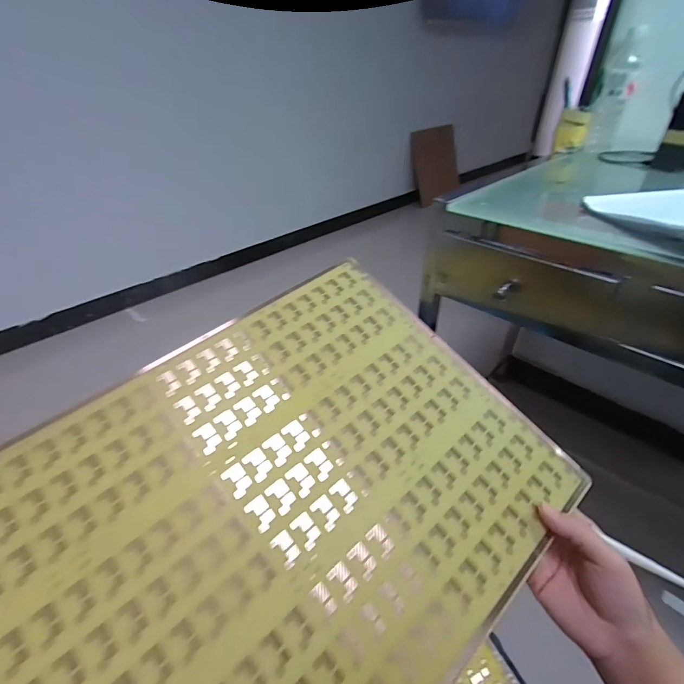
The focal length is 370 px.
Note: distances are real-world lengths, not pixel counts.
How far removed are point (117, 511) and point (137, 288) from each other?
1666 mm

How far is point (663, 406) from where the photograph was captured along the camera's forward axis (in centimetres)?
92.6

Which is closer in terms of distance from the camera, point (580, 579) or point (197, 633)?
point (197, 633)

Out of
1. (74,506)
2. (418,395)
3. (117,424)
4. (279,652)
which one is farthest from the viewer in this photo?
(418,395)

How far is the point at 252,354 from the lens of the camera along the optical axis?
0.353 meters

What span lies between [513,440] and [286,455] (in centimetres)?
20.4

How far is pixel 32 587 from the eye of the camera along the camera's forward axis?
24.3 centimetres

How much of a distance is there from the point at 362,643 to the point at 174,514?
0.160 m

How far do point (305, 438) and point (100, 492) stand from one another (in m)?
0.156

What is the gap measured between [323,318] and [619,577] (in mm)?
314

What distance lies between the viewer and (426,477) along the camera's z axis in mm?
313

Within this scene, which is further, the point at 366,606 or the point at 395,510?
the point at 395,510

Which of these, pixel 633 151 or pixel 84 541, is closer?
pixel 84 541

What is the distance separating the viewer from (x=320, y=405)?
1.097ft

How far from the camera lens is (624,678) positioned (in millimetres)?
267

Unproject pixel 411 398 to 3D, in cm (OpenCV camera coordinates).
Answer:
(6.5, 5.3, 35.1)

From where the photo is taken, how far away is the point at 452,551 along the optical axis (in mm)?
290

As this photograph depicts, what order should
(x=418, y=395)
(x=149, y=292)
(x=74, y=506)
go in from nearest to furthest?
(x=74, y=506) → (x=418, y=395) → (x=149, y=292)

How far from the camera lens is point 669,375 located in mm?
470

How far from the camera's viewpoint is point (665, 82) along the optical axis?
2.233ft

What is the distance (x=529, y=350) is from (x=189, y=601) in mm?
1176

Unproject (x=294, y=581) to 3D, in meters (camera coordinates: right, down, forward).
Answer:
(-0.034, 0.169, 0.263)

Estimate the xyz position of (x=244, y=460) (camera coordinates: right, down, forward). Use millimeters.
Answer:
(-79, 96, 303)
